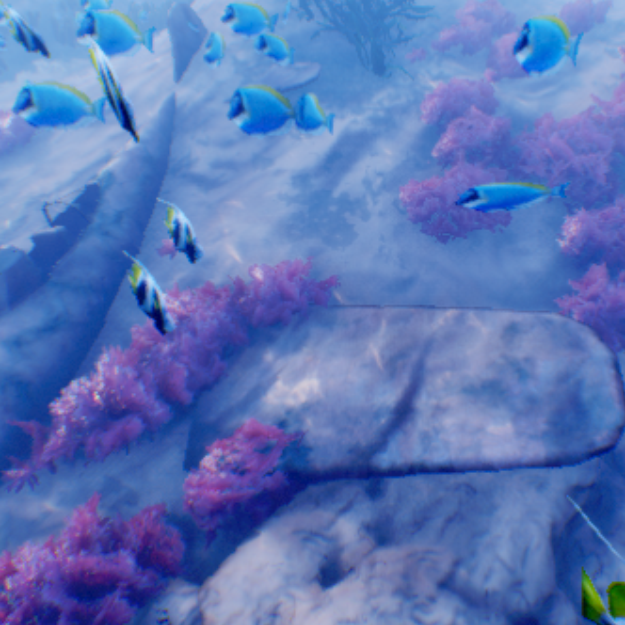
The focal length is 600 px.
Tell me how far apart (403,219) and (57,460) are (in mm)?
5292

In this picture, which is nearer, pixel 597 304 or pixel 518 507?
pixel 518 507

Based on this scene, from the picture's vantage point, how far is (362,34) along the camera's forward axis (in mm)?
11683

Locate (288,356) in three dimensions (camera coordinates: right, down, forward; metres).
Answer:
(-0.23, 0.46, 7.08)

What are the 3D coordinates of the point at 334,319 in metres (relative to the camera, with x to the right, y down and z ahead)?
(0.29, 0.04, 7.25)

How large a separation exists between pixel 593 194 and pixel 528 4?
291 inches

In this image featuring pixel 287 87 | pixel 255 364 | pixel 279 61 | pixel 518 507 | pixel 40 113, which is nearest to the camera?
pixel 279 61

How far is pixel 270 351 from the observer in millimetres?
7263

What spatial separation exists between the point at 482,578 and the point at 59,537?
3580 mm

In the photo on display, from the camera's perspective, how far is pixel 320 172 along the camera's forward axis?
9385 millimetres

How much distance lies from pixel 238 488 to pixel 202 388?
1.72 m

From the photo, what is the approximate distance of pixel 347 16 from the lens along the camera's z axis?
37.3 feet

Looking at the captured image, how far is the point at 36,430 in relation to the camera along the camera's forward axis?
21.7 feet

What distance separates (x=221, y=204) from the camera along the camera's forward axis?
931 cm

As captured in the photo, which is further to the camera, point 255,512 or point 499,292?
point 499,292

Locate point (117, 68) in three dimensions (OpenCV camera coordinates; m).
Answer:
(-4.20, -5.35, 12.99)

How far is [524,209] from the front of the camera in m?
8.83

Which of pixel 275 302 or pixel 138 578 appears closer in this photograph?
pixel 138 578

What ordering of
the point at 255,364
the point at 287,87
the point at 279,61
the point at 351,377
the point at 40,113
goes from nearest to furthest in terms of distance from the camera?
the point at 279,61 < the point at 40,113 < the point at 351,377 < the point at 255,364 < the point at 287,87

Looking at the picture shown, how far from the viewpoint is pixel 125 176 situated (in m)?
9.22

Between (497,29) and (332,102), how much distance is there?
15.8 feet

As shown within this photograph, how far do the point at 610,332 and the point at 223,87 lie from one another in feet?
25.5

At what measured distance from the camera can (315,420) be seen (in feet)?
20.5
